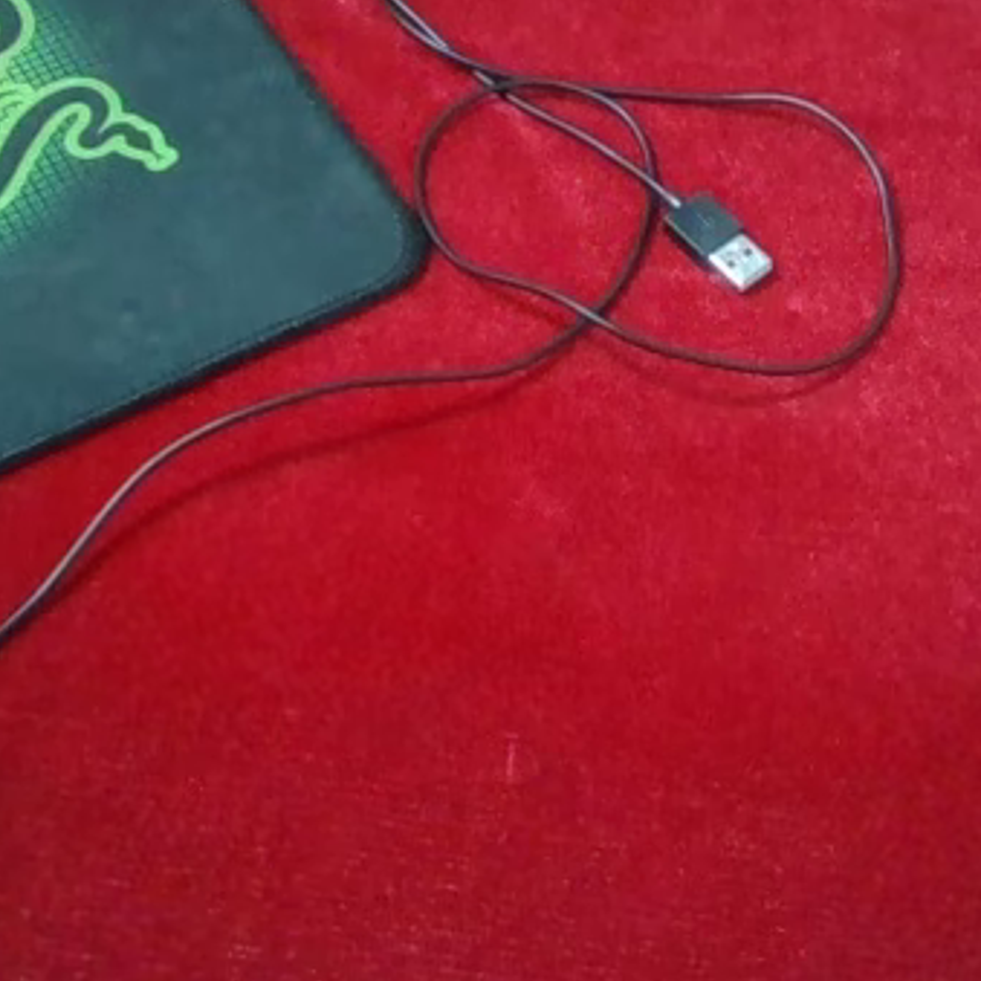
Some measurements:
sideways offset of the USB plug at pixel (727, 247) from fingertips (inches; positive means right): +2.5
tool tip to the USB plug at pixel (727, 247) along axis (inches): 13.0
